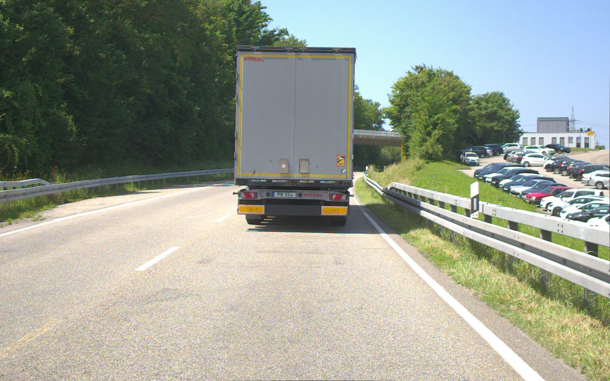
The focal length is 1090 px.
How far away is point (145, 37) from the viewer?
63331 mm

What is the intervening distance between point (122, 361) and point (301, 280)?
6320 millimetres

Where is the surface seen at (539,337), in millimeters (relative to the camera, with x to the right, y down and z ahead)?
(2139, 1353, 9833)

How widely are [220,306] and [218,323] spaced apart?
3.68 ft

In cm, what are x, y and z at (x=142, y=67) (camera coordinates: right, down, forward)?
(-991, -732, 6738)

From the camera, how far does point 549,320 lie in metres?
10.8

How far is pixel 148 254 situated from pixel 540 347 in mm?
10310

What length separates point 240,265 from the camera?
16920mm

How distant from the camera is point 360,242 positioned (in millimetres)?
22212

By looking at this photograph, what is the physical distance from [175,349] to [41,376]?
4.65 feet

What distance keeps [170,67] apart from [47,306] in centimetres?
5594

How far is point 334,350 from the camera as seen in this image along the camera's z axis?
366 inches

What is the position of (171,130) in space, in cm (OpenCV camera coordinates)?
(-920, -391, 7620)

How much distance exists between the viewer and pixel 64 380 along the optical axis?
7.88 meters

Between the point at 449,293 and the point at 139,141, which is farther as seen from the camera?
the point at 139,141

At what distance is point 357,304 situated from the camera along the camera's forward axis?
12519mm

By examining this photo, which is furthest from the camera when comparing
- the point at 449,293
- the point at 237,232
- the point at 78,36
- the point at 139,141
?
the point at 139,141

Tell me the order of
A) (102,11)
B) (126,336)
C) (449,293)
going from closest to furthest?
(126,336), (449,293), (102,11)

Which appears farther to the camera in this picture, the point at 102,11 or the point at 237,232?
the point at 102,11

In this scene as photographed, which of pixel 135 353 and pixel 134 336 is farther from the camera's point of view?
pixel 134 336

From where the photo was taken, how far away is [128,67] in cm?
6275

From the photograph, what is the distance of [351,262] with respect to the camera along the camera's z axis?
1772 cm

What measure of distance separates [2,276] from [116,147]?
1853 inches
